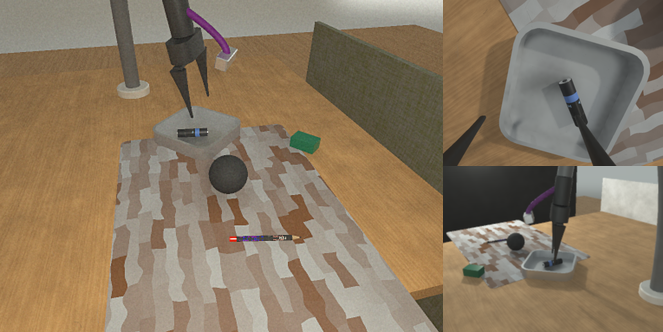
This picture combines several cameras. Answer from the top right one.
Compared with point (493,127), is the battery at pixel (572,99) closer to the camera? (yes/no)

yes

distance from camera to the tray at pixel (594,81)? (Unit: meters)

0.160 meters

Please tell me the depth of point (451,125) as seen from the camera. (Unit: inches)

7.0 inches

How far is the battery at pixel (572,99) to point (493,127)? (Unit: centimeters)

13.6 centimeters

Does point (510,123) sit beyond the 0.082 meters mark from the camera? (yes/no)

yes

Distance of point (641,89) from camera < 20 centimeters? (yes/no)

yes

